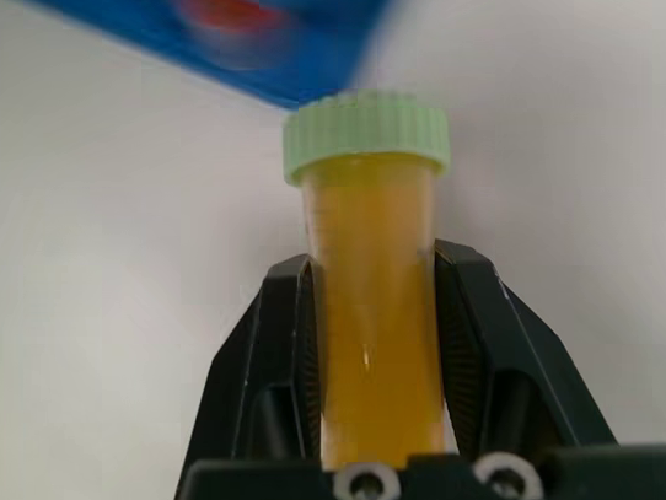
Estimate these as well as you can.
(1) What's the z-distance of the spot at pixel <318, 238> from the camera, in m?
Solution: 0.090 m
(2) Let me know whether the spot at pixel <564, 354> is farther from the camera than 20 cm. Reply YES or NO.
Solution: NO
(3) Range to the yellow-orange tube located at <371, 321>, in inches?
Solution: 3.3 in
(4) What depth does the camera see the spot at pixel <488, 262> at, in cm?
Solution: 8.5 cm
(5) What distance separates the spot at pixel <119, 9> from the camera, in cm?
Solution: 14.2 cm
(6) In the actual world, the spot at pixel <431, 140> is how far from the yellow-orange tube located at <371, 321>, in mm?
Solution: 34 mm
